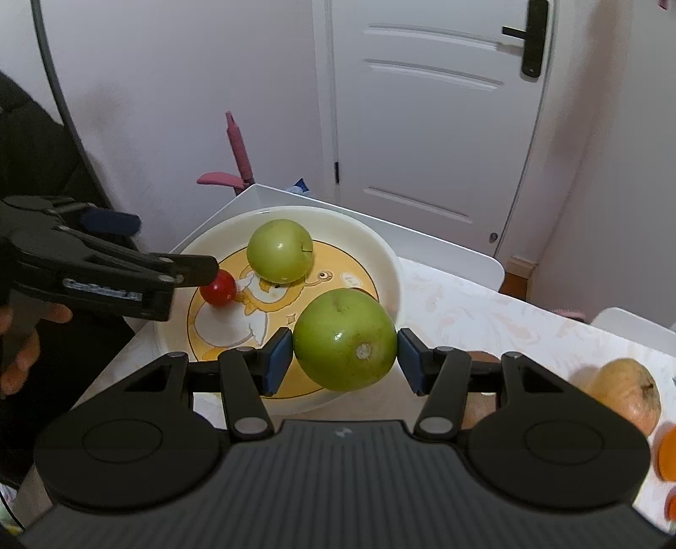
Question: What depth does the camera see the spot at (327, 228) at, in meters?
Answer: About 0.300 meters from the camera.

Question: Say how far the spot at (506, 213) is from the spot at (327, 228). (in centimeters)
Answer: That's roughly 104.5 centimeters.

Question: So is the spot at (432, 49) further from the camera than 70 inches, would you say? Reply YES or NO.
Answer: NO.

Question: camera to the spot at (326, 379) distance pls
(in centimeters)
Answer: Its depth is about 12.4 centimeters.

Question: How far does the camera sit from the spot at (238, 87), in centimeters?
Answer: 78.3 centimeters, roughly.

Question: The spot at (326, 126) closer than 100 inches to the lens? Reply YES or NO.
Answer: YES.

